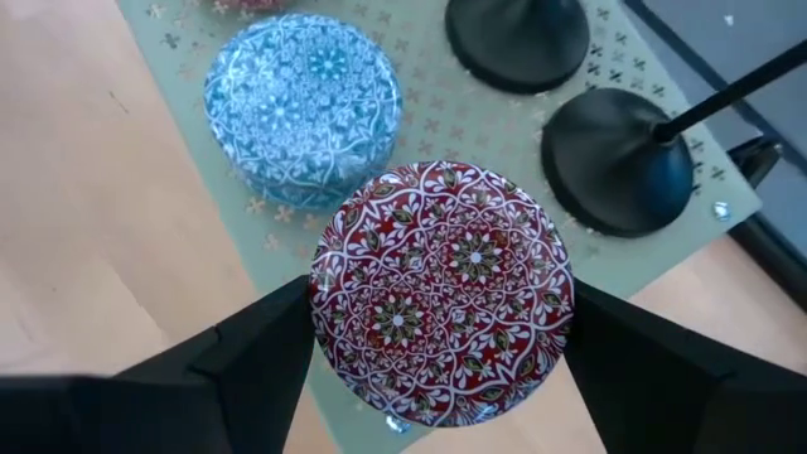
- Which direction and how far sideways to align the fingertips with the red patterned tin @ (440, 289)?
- left: 0.2 cm
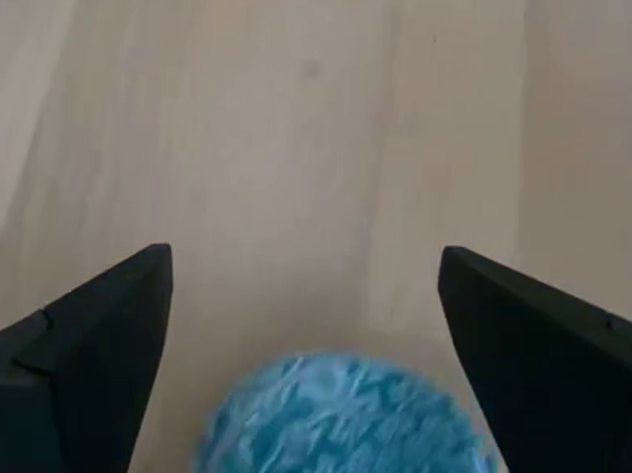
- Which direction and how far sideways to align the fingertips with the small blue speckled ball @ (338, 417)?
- right: 0.4 cm
